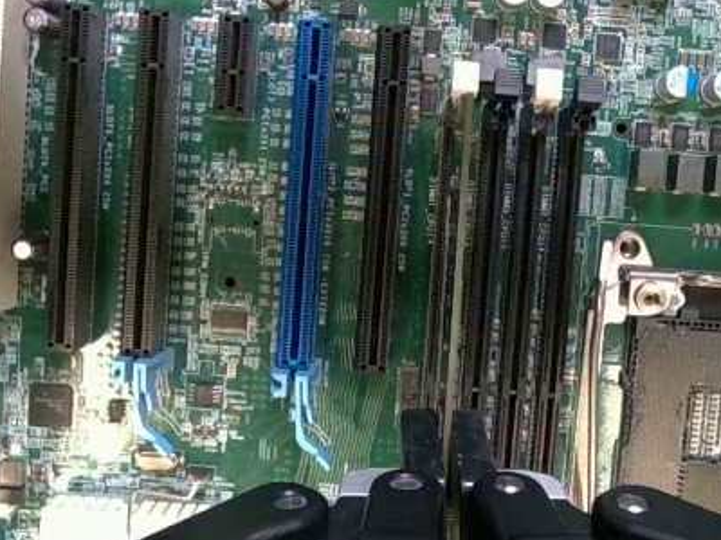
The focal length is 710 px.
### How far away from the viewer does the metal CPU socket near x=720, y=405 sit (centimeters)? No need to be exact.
approx. 19 centimetres

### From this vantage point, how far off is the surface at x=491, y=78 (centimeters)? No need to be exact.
approx. 18 centimetres

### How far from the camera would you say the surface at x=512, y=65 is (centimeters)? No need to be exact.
approx. 18 centimetres

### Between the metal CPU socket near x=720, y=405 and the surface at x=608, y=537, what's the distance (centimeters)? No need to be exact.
approx. 11 centimetres

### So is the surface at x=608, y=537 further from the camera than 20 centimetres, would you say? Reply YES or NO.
NO

